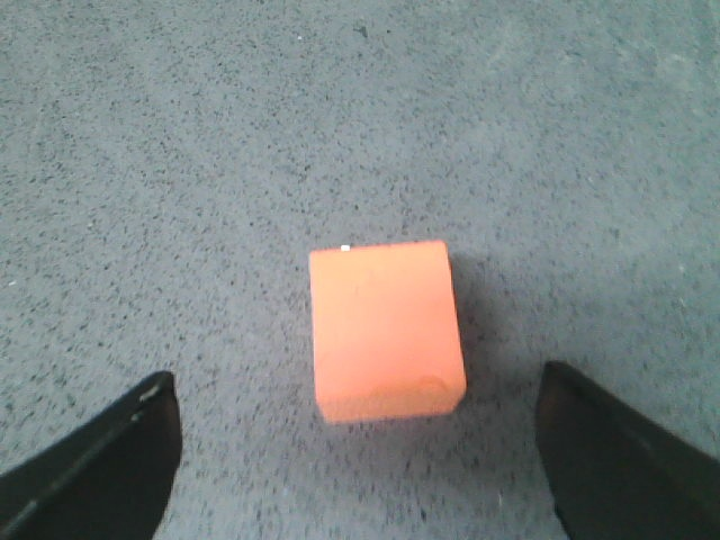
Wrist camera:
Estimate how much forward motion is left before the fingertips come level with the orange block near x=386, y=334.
9.9 cm
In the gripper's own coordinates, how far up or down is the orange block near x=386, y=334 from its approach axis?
3.6 cm down
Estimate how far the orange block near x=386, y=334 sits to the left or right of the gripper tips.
0.8 cm to the right
